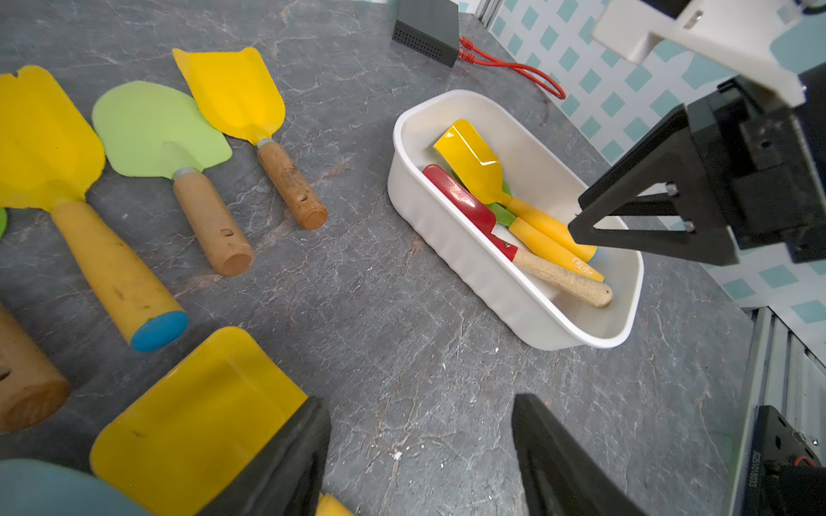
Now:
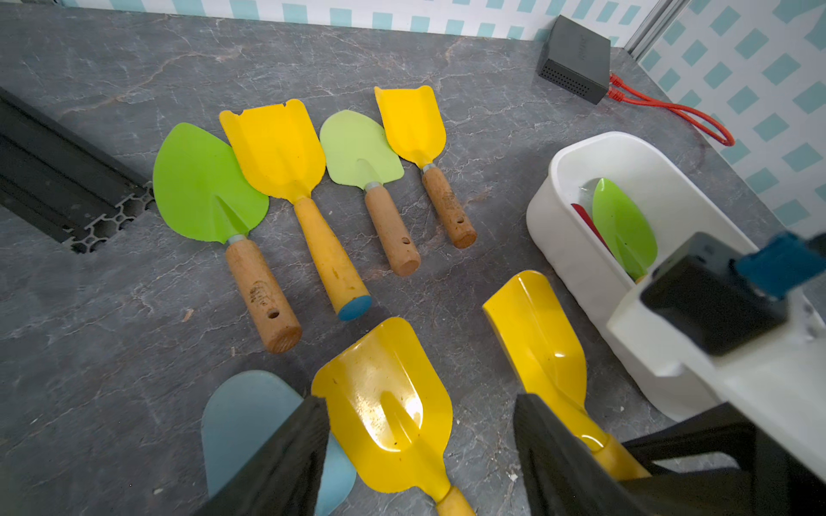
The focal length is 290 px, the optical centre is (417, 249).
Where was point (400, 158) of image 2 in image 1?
[226, 135]
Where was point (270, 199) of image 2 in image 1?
[9, 212]
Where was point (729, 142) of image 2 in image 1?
[562, 96]
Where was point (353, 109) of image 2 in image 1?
[152, 80]
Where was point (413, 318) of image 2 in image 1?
[262, 322]
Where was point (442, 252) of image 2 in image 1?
[294, 238]
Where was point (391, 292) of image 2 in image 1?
[228, 298]
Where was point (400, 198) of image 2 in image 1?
[232, 184]
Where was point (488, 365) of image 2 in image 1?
[360, 348]
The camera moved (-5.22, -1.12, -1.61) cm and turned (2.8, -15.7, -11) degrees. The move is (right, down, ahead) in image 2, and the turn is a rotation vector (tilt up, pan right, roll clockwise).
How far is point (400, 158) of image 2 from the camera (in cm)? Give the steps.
In image 1: (226, 135)
Lens distortion: small
With the camera's turn undone = (226, 135) rotated by (-2.8, 15.7, 11) degrees = (346, 140)
Shift in x = 346 - 400 = -54 px
Pixels from centre = 346 - 417 = -71 px
Depth = (focal length * move right - pixels from centre * move ahead) / shift = (290 * (-5.22) - (-71) * (-1.61)) / (-54) = (-1513.8 - 114.31) / (-54) = -1628.11 / (-54) = 30.2 cm
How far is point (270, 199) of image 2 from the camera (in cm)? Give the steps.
In image 1: (9, 212)
Lens distortion: small
With the camera's turn undone = (9, 212) rotated by (-2.8, 15.7, 11) degrees = (193, 183)
Shift in x = 193 - 270 = -77 px
Pixels from centre = 193 - 417 = -224 px
Depth = (focal length * move right - pixels from centre * move ahead) / shift = (290 * (-5.22) - (-224) * (-1.61)) / (-77) = (-1513.8 - 360.64) / (-77) = -1874.44 / (-77) = 24.3 cm
